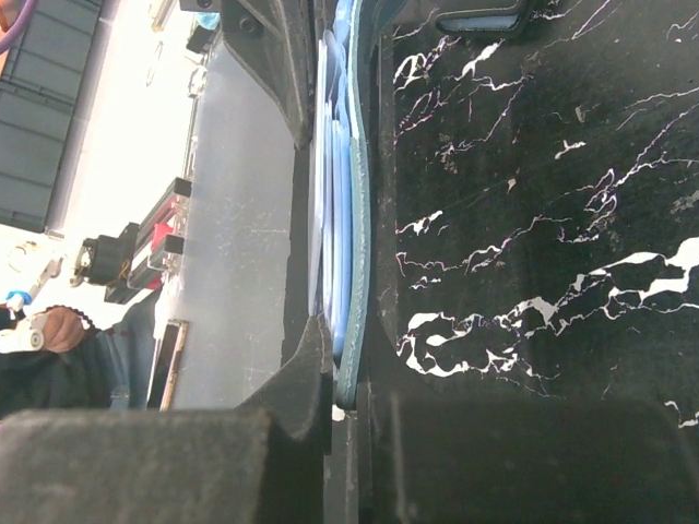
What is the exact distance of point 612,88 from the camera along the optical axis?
22.3cm

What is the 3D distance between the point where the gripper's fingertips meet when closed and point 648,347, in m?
0.12

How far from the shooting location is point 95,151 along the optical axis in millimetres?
2211

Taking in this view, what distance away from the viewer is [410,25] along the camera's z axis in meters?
0.38

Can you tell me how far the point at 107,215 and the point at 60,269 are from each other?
1.24 meters

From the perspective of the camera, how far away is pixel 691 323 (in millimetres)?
175

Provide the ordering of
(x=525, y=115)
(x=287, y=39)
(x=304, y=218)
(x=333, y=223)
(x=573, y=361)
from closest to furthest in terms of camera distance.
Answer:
(x=333, y=223) < (x=287, y=39) < (x=573, y=361) < (x=525, y=115) < (x=304, y=218)

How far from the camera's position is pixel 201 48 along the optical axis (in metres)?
1.00

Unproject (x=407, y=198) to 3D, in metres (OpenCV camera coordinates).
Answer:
(0.041, -0.045, 0.332)

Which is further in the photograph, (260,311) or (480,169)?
(260,311)

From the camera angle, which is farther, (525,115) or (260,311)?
(260,311)

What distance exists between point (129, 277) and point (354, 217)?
3.183ft

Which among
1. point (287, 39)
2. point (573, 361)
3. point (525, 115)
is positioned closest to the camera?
point (287, 39)

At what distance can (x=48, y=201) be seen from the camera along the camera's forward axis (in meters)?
2.04

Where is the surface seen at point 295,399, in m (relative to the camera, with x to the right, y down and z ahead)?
(-0.009, 0.024, 0.081)

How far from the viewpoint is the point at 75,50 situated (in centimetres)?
229.6

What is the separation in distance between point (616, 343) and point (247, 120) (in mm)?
577

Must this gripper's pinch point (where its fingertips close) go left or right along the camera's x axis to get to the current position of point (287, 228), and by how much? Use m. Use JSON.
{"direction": "left", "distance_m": 0.062}

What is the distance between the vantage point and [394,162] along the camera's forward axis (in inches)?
13.96

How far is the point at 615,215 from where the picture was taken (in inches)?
8.18

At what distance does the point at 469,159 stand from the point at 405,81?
0.11m

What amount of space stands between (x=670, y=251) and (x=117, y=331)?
113.5 centimetres

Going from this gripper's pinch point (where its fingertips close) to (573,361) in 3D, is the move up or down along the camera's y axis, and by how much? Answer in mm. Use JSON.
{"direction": "down", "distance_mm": 24}

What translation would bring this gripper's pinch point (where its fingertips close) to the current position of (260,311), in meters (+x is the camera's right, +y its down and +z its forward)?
(-0.091, 0.030, 0.338)

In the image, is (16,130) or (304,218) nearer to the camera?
(304,218)

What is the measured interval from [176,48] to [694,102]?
90.7 cm

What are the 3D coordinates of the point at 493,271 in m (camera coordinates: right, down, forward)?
(0.078, 0.005, 0.257)
